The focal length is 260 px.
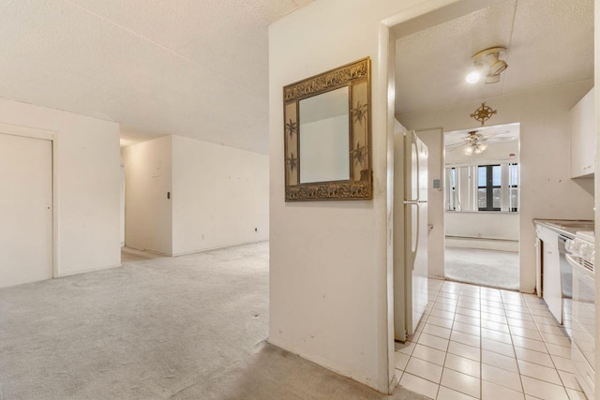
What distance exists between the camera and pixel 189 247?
5566 millimetres

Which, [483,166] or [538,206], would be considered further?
[483,166]

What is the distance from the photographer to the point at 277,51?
6.57ft

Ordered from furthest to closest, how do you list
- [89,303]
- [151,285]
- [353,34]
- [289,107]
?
1. [151,285]
2. [89,303]
3. [289,107]
4. [353,34]

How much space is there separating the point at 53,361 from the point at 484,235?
7737 millimetres

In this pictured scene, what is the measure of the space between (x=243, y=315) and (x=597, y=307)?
2.46 meters

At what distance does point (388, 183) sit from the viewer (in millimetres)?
1550

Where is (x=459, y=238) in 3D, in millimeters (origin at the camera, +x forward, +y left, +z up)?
(6500, -4009, -964)

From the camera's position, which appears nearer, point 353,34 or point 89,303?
point 353,34

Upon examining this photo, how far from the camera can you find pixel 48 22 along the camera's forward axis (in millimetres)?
1980

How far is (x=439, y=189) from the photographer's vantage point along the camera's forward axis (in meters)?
3.78

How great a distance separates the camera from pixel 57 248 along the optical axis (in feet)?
12.6

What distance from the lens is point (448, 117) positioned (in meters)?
3.71

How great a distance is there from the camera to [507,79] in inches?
115

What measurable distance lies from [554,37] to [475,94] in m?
1.16

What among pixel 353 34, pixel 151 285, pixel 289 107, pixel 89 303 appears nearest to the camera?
pixel 353 34

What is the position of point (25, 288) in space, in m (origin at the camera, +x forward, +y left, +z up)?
(3.40, 3.60, -1.16)

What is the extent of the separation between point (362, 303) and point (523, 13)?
237 cm

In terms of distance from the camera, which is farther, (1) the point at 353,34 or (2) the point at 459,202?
(2) the point at 459,202

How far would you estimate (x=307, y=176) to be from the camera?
1837 millimetres

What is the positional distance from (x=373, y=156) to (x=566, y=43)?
2255mm

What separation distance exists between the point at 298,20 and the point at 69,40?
77.2 inches

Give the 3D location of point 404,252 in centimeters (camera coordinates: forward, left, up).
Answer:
(212, -85, -43)
